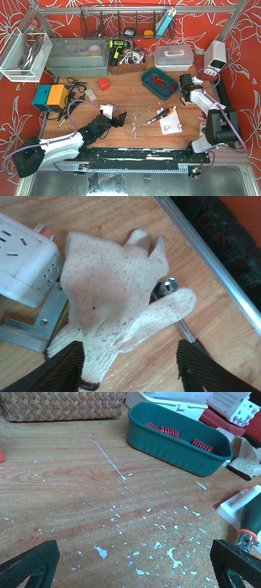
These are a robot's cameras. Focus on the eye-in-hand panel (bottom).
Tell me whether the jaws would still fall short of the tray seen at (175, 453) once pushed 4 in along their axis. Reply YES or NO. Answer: YES
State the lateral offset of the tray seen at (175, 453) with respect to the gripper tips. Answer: 3.4 in right
